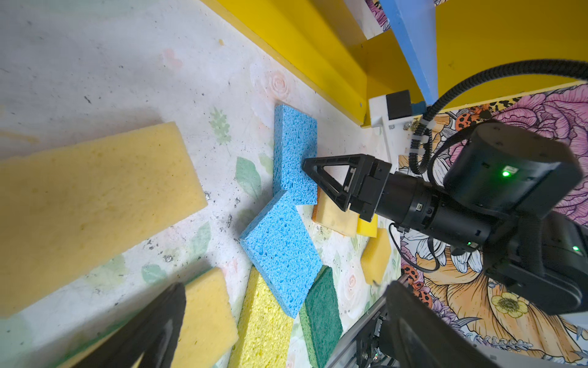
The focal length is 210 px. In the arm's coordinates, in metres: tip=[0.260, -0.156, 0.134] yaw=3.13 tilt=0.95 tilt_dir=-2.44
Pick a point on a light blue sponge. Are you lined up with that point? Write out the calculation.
Light blue sponge: pixel (276, 243)
Going straight down, the gripper lands at: (179, 250)
Gap right in the picture ≈ 0.090 m
Gap up in the picture ≈ -0.004 m
Picture right, in the arm's axes = (cos(yaw), sin(yaw)) = (cos(3.13), sin(3.13)) = (-1.000, 0.012)
Picture up, in the arm's axes = (-sin(yaw), cos(yaw)) = (-0.012, -1.000)
Move = gap right × picture right + gap up × picture up = 0.090 × (-1.000, 0.012) + (-0.004) × (-0.012, -1.000) = (-0.090, 0.005) m
New position = tip + move = (0.260, -0.156) + (-0.090, 0.005) = (0.170, -0.151) m
Distance to move = √((-0.090)² + 0.005²) = 0.090 m
Lined up (within 0.02 m)? 0.090 ≥ 0.02, so no
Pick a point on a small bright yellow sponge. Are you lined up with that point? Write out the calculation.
Small bright yellow sponge: pixel (378, 251)
Going straight down, the gripper lands at: (179, 250)
Gap right in the picture ≈ 0.416 m
Gap up in the picture ≈ -0.070 m
Picture right, in the arm's axes = (cos(yaw), sin(yaw)) = (cos(3.13), sin(3.13)) = (-1.000, 0.012)
Picture up, in the arm's axes = (-sin(yaw), cos(yaw)) = (-0.012, -1.000)
Move = gap right × picture right + gap up × picture up = 0.416 × (-1.000, 0.012) + (-0.070) × (-0.012, -1.000) = (-0.415, 0.075) m
New position = tip + move = (0.260, -0.156) + (-0.415, 0.075) = (-0.155, -0.081) m
Distance to move = √((-0.415)² + 0.075²) = 0.422 m
Lined up (within 0.02 m)? 0.422 ≥ 0.02, so no
